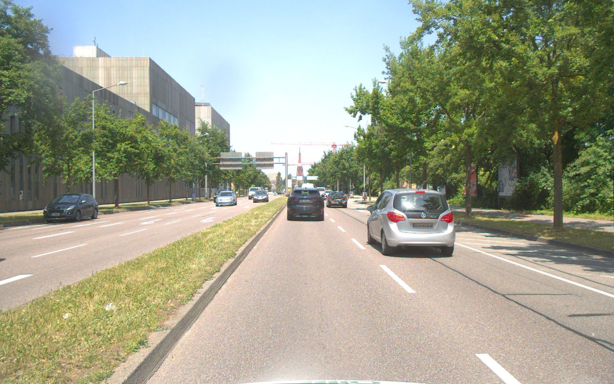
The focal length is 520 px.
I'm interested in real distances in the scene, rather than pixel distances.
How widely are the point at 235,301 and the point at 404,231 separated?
5537mm

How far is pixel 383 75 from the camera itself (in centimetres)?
2776

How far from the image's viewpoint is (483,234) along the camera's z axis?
748 inches

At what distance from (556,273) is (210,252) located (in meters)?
6.83

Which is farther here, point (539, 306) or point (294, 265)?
point (294, 265)

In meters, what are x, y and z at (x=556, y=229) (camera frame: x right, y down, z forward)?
(8.62, 1.38, 18.19)

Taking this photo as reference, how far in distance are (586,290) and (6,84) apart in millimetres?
26290

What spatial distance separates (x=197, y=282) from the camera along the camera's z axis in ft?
23.7

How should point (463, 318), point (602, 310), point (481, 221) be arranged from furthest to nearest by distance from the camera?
1. point (481, 221)
2. point (602, 310)
3. point (463, 318)

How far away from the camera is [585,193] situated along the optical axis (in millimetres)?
26339

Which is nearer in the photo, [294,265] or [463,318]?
[463,318]

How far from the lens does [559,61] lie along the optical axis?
50.5 ft

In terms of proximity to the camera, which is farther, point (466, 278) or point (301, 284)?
point (466, 278)

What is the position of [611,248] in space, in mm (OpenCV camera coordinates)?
(7654, 1455, 13188)

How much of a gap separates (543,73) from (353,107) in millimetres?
25243

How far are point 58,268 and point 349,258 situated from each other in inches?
241

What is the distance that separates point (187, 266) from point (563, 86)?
1580cm

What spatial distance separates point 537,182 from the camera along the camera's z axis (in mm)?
31453

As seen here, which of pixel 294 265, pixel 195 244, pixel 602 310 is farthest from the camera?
pixel 195 244

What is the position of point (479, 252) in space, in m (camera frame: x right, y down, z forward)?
(4.32, 1.56, 13.31)

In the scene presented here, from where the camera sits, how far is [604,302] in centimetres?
734

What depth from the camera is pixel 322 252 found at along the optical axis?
12955mm

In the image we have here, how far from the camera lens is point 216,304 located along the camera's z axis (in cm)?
693
